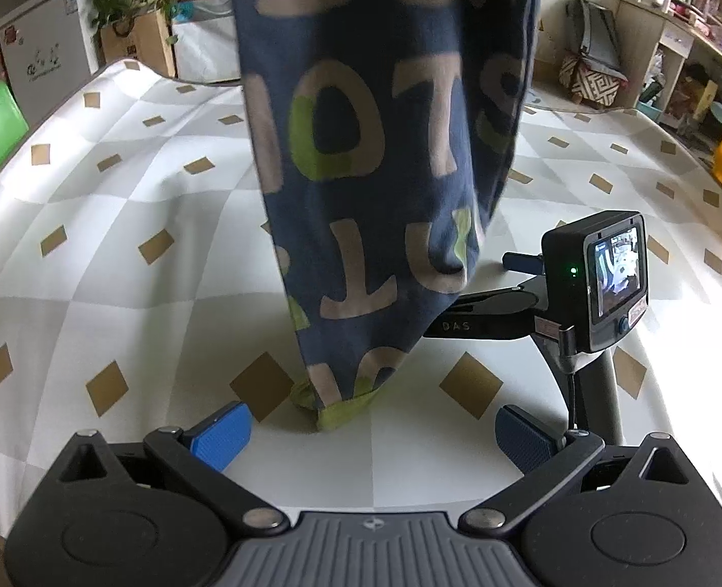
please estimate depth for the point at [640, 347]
0.319 meters
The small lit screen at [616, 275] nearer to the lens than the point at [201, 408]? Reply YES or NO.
YES
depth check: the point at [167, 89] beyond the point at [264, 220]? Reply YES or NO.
YES
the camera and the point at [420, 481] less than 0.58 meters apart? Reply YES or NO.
YES
